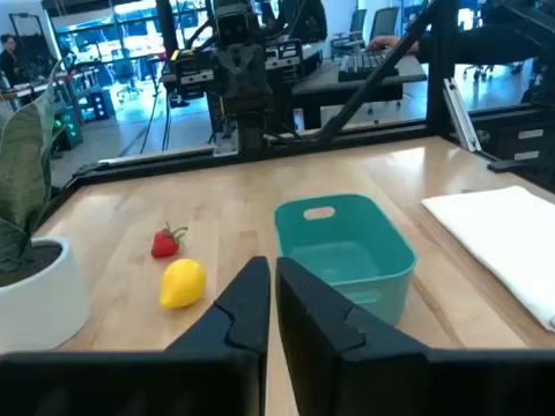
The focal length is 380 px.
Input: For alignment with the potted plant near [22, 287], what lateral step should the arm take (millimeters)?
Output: Left: 191 millimeters.
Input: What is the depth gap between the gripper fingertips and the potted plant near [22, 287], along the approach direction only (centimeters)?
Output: Roughly 17.1 centimeters.
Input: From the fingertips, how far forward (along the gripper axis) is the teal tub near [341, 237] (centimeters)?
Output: Roughly 28.3 centimeters.
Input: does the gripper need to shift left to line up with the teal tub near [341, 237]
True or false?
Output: False.
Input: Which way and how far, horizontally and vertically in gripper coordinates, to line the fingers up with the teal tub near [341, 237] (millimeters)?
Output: Right: 101 millimeters, down: 112 millimeters.
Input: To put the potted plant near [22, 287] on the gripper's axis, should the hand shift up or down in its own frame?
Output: Down.
